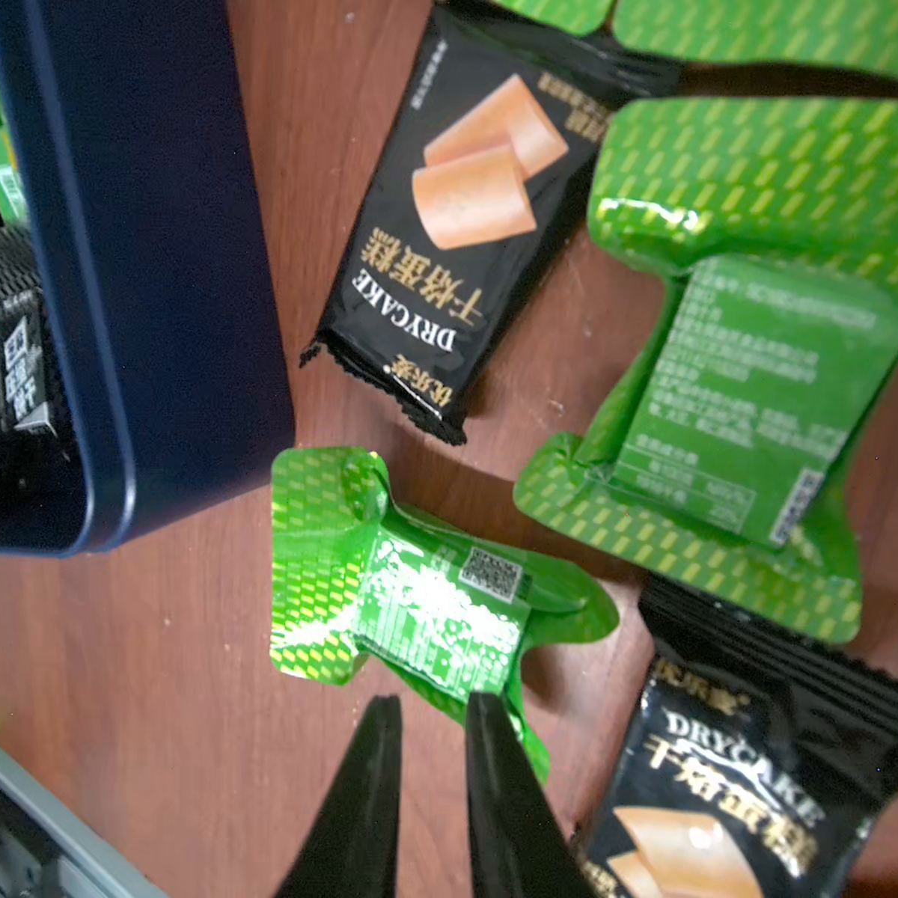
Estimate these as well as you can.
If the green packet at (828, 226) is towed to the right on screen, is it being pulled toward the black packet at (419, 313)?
no
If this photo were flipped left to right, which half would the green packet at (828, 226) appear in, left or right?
left
